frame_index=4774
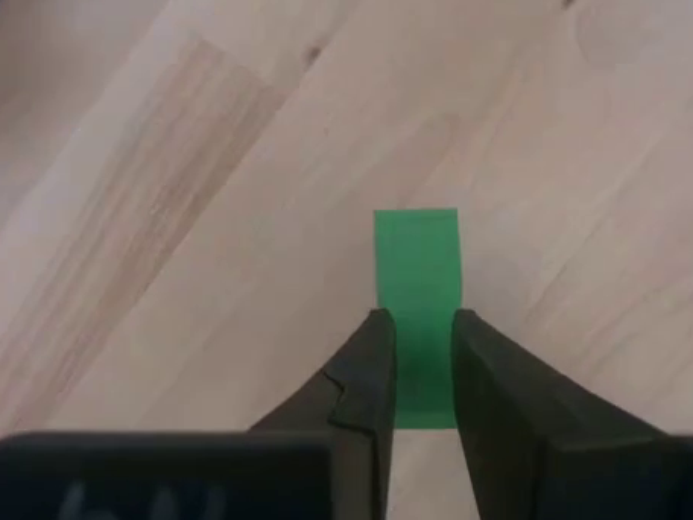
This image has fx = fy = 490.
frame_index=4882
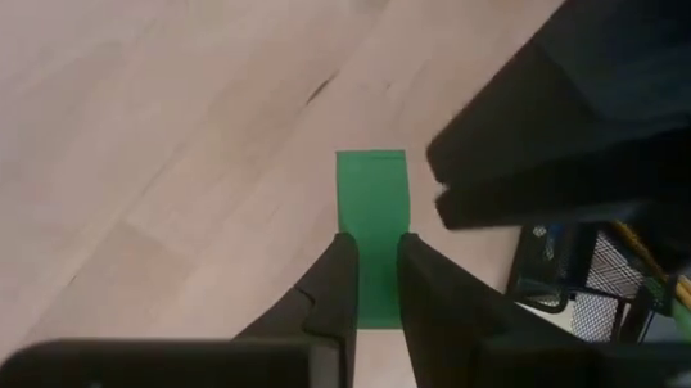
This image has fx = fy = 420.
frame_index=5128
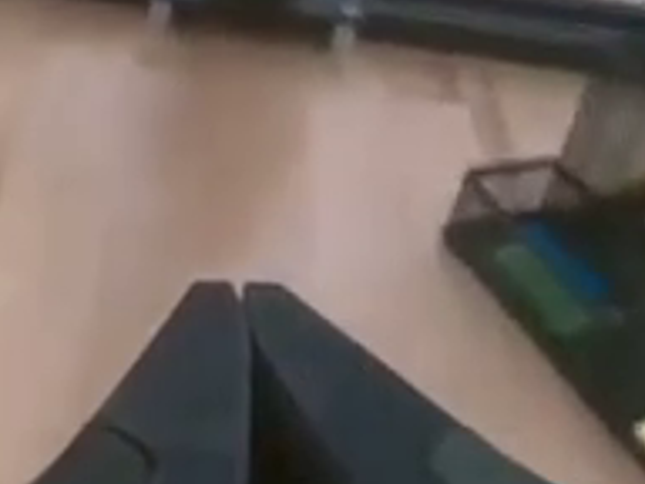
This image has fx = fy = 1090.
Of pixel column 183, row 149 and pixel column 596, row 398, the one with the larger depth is pixel column 183, row 149.
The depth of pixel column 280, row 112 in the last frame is 567 millimeters.
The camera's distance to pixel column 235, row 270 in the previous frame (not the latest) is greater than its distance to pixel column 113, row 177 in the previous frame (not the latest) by 42 millimeters.
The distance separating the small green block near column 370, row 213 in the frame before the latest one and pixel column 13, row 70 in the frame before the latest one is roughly 168 millimeters.
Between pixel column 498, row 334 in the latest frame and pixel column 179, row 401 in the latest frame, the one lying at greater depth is pixel column 498, row 334 in the latest frame.
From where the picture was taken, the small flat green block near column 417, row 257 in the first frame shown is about 112 millimeters away.
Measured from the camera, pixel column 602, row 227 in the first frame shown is 137 millimeters away.
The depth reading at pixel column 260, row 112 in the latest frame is 563 millimeters.
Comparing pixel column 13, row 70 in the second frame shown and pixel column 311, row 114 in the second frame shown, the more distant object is pixel column 311, row 114 in the second frame shown.
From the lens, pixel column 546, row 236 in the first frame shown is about 138 millimeters away.
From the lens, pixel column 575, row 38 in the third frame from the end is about 139 millimeters away.
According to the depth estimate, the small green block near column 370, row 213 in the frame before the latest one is 113 millimeters from the camera.
